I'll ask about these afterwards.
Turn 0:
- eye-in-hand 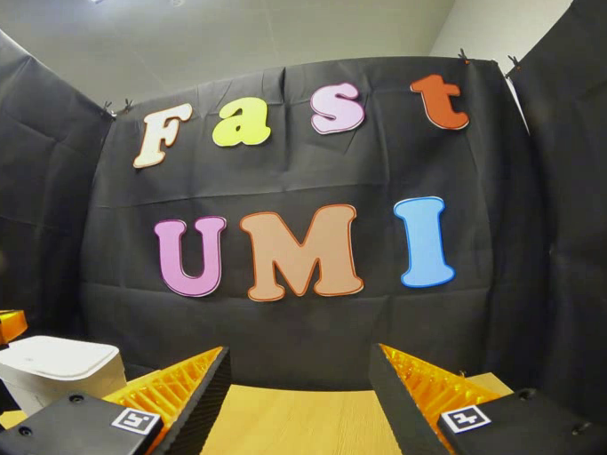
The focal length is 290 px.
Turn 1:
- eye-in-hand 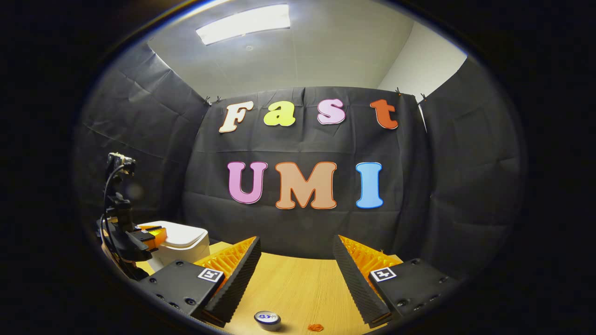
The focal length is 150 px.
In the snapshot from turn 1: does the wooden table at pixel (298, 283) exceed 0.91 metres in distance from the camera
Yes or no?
no
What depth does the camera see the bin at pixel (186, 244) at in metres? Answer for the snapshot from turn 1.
0.280
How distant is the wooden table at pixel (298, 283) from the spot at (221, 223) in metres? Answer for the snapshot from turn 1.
0.703
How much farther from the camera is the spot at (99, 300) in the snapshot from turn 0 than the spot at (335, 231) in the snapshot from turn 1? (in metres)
0.160
